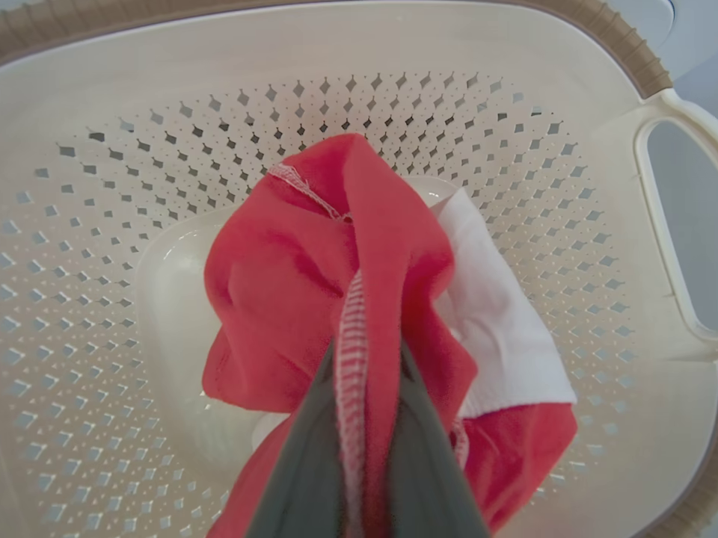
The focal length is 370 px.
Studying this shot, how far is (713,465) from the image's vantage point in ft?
0.39

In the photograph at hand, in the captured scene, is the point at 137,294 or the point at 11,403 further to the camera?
the point at 137,294

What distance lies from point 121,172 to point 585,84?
20.4 centimetres

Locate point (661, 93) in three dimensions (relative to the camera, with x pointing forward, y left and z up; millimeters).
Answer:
(120, -108, 63)

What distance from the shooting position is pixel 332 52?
0.479 ft

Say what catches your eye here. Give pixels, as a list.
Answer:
- white panel [499,337]
- basket [124,67]
- red garment [290,285]

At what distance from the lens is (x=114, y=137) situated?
0.495 ft

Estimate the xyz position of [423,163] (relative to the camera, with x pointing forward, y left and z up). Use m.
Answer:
(0.220, -0.040, 0.064)

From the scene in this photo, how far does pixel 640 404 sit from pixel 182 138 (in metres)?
0.23

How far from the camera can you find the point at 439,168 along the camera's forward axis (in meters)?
0.22

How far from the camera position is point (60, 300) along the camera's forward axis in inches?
7.06

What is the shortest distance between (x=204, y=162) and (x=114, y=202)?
0.05 metres

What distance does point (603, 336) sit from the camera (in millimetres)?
164

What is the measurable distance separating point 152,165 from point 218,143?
32 mm

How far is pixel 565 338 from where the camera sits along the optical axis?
18.5cm

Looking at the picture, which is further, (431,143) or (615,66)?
(431,143)

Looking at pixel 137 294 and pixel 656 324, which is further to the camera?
pixel 137 294

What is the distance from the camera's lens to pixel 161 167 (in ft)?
0.57
